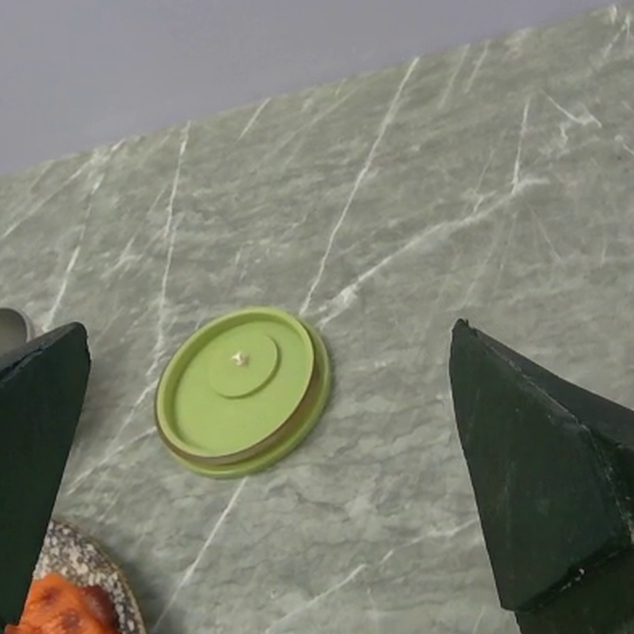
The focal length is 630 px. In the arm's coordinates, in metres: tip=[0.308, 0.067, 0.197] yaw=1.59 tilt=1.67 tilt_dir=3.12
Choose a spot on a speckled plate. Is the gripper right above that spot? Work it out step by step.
Speckled plate: pixel (69, 554)
Where the gripper would land: (457, 599)
Error right in the image ≈ -0.201 m
Error up in the image ≈ 0.040 m
Image right, in the arm's axes = (cos(yaw), sin(yaw)) = (cos(1.59), sin(1.59)) = (-0.019, 1.000)
Image up, in the arm's axes = (-sin(yaw), cos(yaw)) = (-1.000, -0.019)
Move = error right × image right + error up × image up = -0.201 × (-0.019, 1.000) + 0.040 × (-1.000, -0.019) = (-0.036, -0.202) m
New position = tip + move = (0.308, 0.067) + (-0.036, -0.202) = (0.272, -0.135) m
Distance to move = √((-0.036)² + (-0.202)²) = 0.205 m
Lined up (within 0.02 m)? 0.205 ≥ 0.02, so no
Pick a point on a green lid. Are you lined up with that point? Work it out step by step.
Green lid: pixel (245, 386)
Where the gripper would land: (457, 599)
Error right in the image ≈ -0.101 m
Error up in the image ≈ 0.125 m
Image right, in the arm's axes = (cos(yaw), sin(yaw)) = (cos(1.59), sin(1.59)) = (-0.019, 1.000)
Image up, in the arm's axes = (-sin(yaw), cos(yaw)) = (-1.000, -0.019)
Move = error right × image right + error up × image up = -0.101 × (-0.019, 1.000) + 0.125 × (-1.000, -0.019) = (-0.123, -0.103) m
New position = tip + move = (0.308, 0.067) + (-0.123, -0.103) = (0.185, -0.036) m
Distance to move = √((-0.123)² + (-0.103)²) = 0.160 m
Lined up (within 0.02 m)? 0.160 ≥ 0.02, so no
